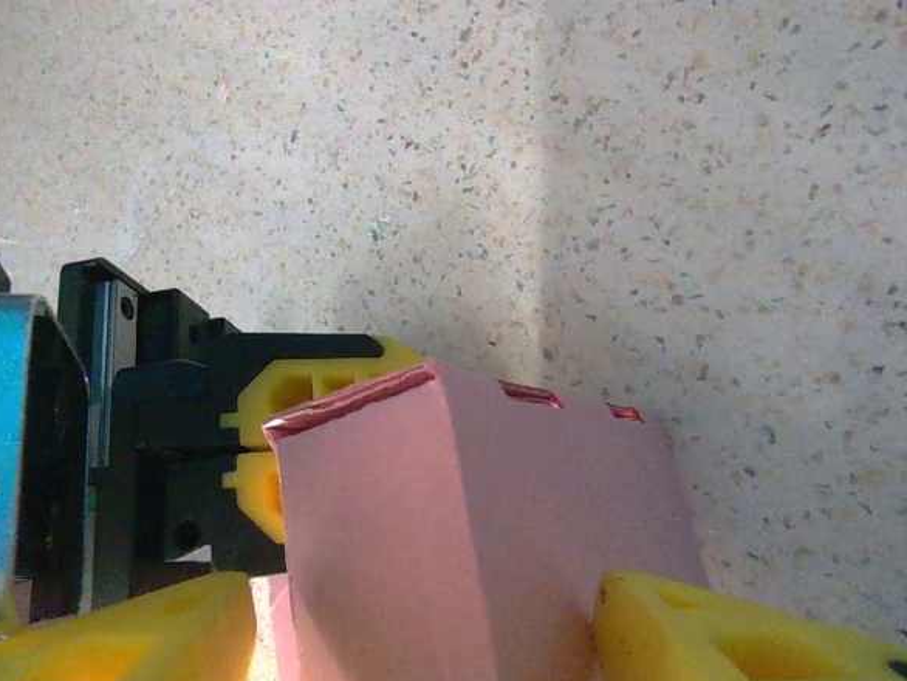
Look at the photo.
* **gripper translation to the pink box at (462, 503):** 5 mm right, 20 mm up, 1 mm back
